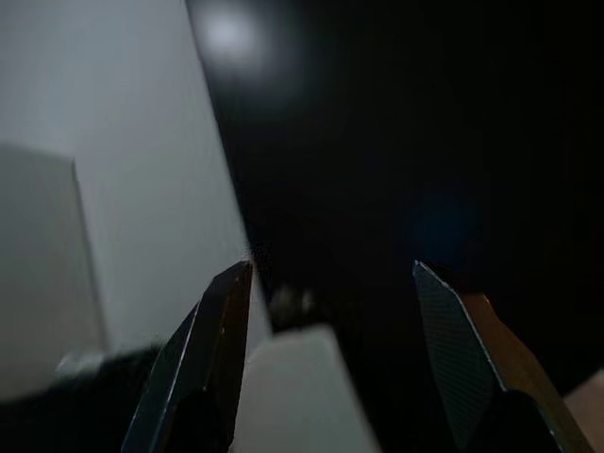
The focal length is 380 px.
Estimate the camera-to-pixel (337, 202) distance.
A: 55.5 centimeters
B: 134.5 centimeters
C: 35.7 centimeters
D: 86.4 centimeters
D
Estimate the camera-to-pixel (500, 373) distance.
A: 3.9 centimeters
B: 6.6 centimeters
B
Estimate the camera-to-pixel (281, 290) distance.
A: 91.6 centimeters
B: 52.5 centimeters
A
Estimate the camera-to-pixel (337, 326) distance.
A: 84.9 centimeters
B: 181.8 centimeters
A
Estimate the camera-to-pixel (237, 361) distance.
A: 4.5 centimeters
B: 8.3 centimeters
B
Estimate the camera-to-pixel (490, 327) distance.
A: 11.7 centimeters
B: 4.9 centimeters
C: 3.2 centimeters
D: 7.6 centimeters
D
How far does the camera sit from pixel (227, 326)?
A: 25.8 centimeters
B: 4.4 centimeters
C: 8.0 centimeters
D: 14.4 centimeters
C
